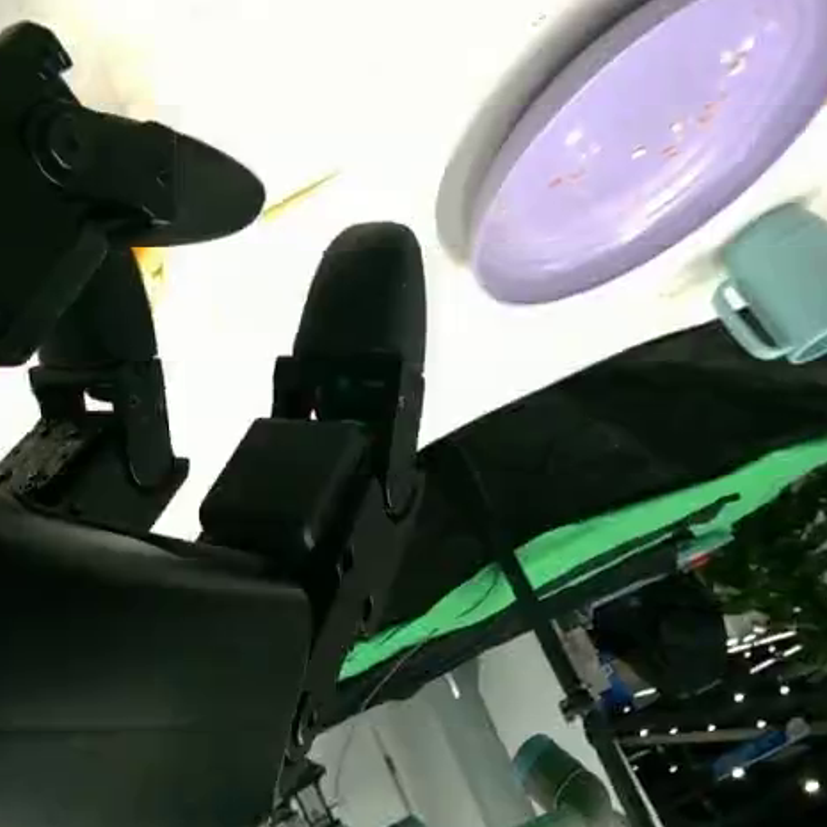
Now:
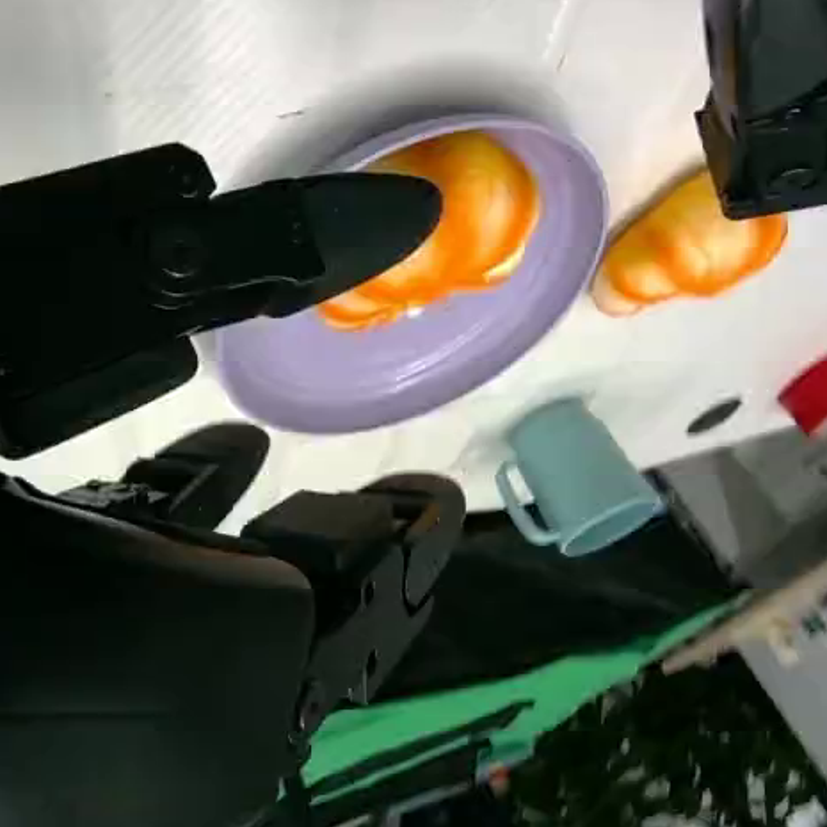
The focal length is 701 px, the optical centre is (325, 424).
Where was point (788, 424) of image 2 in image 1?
out of view
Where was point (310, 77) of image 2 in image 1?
out of view
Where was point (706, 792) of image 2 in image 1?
out of view
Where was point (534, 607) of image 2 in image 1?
[736, 406]
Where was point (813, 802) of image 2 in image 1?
out of view
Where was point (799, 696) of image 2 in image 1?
out of view
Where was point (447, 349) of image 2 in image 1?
[671, 193]
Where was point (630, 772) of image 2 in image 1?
out of view
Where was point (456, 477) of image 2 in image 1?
[666, 304]
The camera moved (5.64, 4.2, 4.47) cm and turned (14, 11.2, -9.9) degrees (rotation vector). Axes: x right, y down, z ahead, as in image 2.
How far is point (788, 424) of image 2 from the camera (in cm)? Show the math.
In image 1: out of view, so can't triangulate
Estimated depth ≈ 76.3 cm
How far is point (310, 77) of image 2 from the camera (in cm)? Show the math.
In image 1: out of view, so can't triangulate
Estimated depth ≈ 24.5 cm
